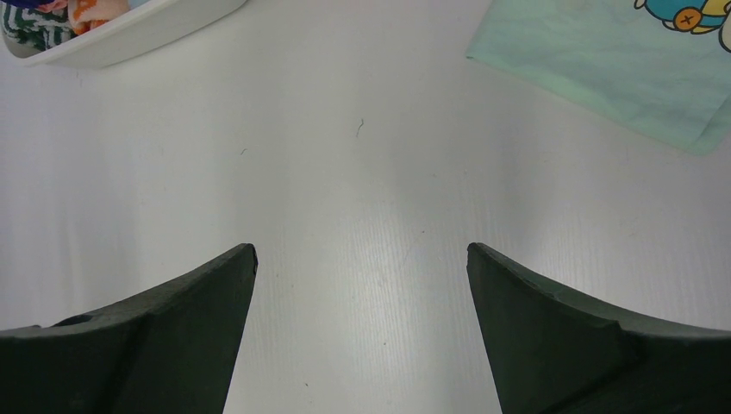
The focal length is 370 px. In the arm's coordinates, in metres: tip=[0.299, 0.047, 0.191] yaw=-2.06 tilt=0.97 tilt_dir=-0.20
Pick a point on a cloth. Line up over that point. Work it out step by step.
Cloth: at (627, 56)
Where the gripper would land: (443, 232)
Offset right in the image ~ 0.133 m
Offset up in the image ~ 0.127 m
Image right, in the arm's axes = (cos(yaw), sin(yaw)) = (cos(-2.06), sin(-2.06)) = (-0.470, -0.883)
Image up, in the arm's axes = (-sin(yaw), cos(yaw)) = (0.883, -0.470)
Move = offset right * image right + offset up * image up = 0.133 * (-0.470, -0.883) + 0.127 * (0.883, -0.470) = (0.050, -0.177) m
Target = tip + move = (0.299, 0.047) + (0.050, -0.177) = (0.349, -0.130) m
Distance to move = sqrt(0.050**2 + (-0.177)**2) = 0.184 m
Already lined up (within 0.02 m)? 0.184 >= 0.02, so no
